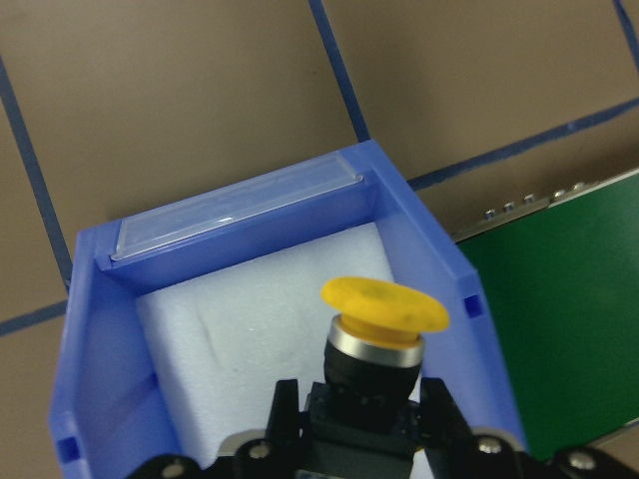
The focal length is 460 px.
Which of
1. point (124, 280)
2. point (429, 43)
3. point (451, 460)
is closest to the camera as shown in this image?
point (451, 460)

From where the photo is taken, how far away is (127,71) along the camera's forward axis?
0.340 meters

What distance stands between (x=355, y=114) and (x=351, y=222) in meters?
0.095

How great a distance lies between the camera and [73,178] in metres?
0.332

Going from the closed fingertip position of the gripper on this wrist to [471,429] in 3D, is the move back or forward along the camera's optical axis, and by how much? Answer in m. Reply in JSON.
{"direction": "back", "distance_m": 0.039}

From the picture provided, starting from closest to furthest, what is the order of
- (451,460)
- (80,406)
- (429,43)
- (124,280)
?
(451,460), (80,406), (124,280), (429,43)

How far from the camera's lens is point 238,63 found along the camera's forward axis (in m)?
0.352

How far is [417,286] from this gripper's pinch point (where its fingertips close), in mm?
125

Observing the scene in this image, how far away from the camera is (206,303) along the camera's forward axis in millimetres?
316

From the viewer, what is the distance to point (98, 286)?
0.274 m

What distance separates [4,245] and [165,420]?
0.168 m

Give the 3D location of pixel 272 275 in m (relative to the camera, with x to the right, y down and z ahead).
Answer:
(-0.036, 0.026, 0.322)

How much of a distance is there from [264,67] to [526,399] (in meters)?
0.306

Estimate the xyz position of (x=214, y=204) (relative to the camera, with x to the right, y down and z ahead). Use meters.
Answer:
(-0.074, -0.023, 0.310)

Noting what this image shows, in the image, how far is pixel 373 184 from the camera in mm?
293

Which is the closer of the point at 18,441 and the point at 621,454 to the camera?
the point at 18,441

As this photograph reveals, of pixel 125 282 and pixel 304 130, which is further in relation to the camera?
pixel 304 130

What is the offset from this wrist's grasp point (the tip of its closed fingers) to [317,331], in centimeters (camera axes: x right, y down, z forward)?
(-1.7, 0.7, 16.2)

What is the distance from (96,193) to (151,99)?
80 millimetres

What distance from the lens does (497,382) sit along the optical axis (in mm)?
220

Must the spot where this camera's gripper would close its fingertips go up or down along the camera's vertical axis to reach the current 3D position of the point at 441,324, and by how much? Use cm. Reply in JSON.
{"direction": "up", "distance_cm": 3.1}

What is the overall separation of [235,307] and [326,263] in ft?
0.230

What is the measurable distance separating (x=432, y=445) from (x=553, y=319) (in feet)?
0.733

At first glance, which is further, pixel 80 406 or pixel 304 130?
pixel 304 130

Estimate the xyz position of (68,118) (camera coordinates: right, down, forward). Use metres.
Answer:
(-0.185, -0.087, 0.333)

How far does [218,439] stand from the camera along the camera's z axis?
0.309 metres

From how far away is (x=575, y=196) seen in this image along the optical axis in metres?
0.328
